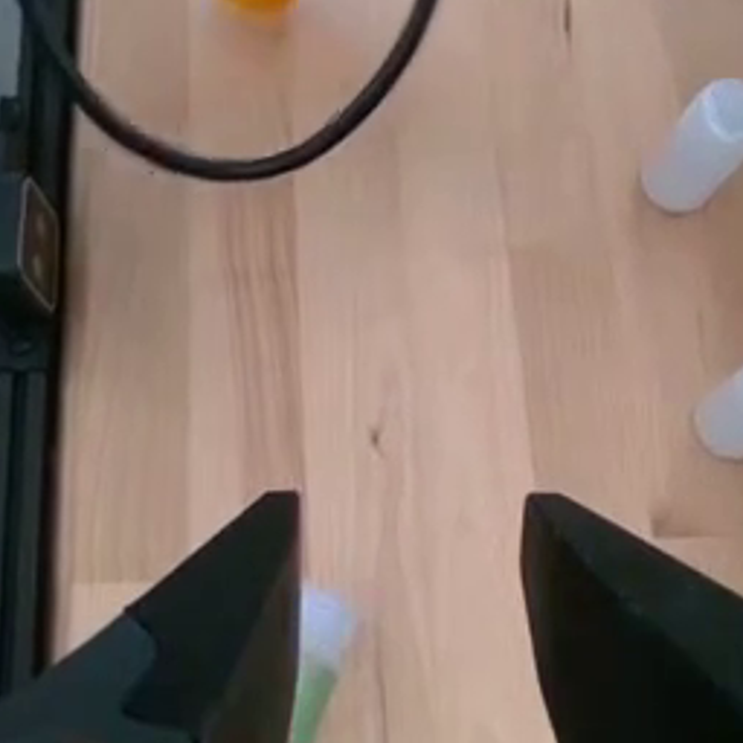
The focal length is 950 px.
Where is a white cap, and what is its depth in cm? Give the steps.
Pixel: (329, 625)
Endpoints: (327, 593), (327, 666)
Span in the image = 666 − 593 = 73 px
Real span ≈ 2.5 cm
Distance = focal length × real span / span in the image = 950 × 2.5 / 73 = 32.5 cm
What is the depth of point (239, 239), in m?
0.413
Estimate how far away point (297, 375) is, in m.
0.396
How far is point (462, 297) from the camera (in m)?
0.412
